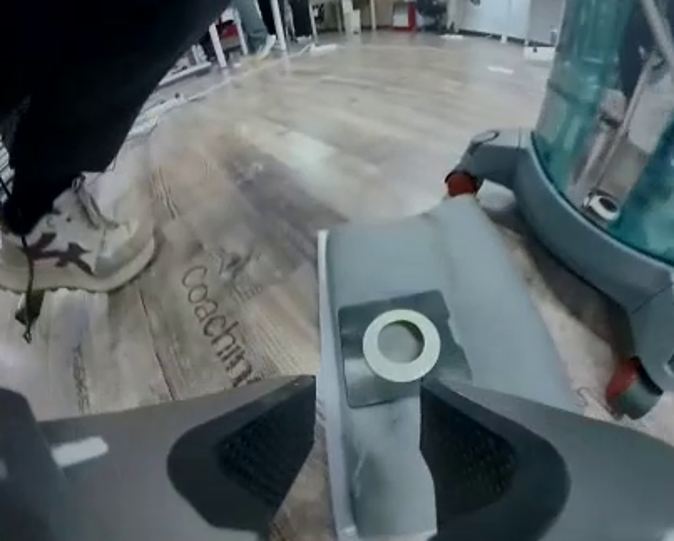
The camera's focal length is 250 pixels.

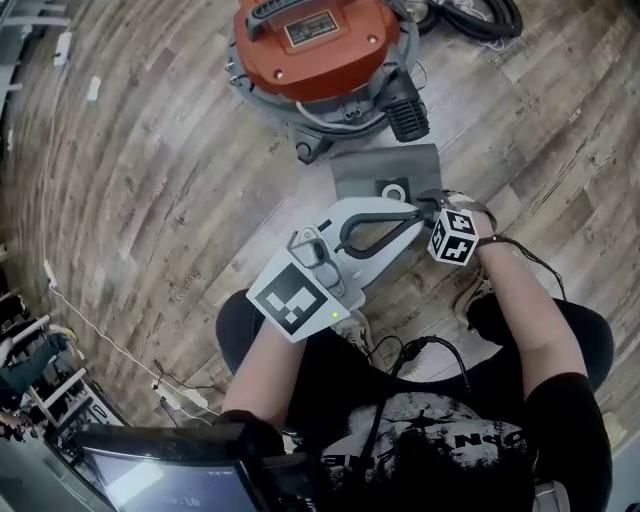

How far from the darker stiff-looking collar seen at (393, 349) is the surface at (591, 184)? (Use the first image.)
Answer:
22.8 cm.
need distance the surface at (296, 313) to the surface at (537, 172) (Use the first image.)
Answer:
28.2 cm.
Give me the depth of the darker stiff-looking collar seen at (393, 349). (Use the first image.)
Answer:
21.2 cm.
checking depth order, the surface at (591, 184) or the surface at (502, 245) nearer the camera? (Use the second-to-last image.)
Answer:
The surface at (591, 184).
